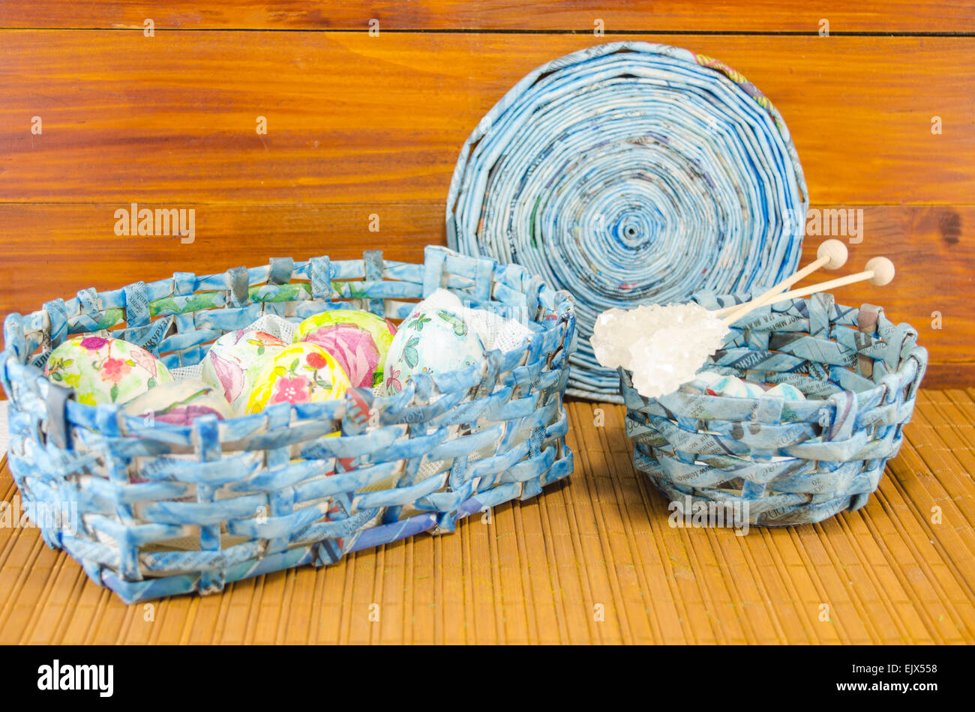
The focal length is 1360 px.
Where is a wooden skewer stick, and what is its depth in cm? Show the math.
Location: (871, 273)
Opposite edges: (722, 319), (892, 267)
Size in pixels = sqrt((892 - 722)**2 + (319 - 267)**2) = 178 px
Real size ~ 8.5 cm
Distance = focal length * real size / size in pixels = 1360 * 8.5 / 178 = 64.9 cm
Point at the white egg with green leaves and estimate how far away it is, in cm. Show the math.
Location: (430, 347)
Opposite edges: (386, 366), (473, 329)
Size in pixels = sqrt((473 - 386)**2 + (366 - 329)**2) = 95 px
Real size ~ 4.3 cm
Distance = focal length * real size / size in pixels = 1360 * 4.3 / 95 = 61.6 cm
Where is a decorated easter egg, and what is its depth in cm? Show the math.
Location: (104, 369)
Opposite edges: (46, 363), (172, 376)
Size in pixels = sqrt((172 - 46)**2 + (376 - 363)**2) = 127 px
Real size ~ 5.5 cm
Distance = focal length * real size / size in pixels = 1360 * 5.5 / 127 = 58.9 cm
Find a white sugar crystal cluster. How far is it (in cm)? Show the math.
Location: (658, 344)
Opposite edges: (593, 347), (724, 340)
Size in pixels = sqrt((724 - 593)**2 + (347 - 340)**2) = 131 px
Real size ~ 5.8 cm
Distance = focal length * real size / size in pixels = 1360 * 5.8 / 131 = 60.2 cm
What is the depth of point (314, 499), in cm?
56.2
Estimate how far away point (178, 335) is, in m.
0.666
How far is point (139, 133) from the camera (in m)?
0.724
